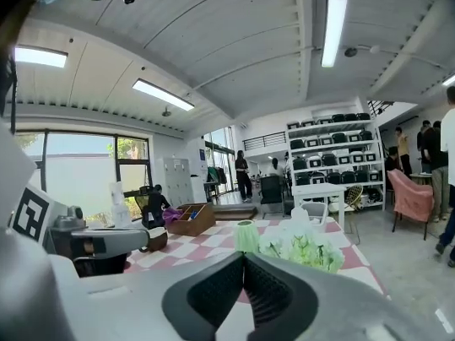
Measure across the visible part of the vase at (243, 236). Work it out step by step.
Real size: about 4.6 cm
Endpoints: (234, 236), (259, 237)
Size in pixels = sqrt((259 - 234)^2 + (237 - 236)^2) = 25 px
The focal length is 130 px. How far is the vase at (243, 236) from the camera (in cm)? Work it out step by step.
Depth = focal length * real size / size in pixels = 130 * 4.6 / 25 = 23.9 cm
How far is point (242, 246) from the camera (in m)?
0.218
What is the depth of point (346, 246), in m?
0.263
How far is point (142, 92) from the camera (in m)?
1.625
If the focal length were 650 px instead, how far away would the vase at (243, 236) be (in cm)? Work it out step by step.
Depth = focal length * real size / size in pixels = 650 * 4.6 / 25 = 119.6 cm
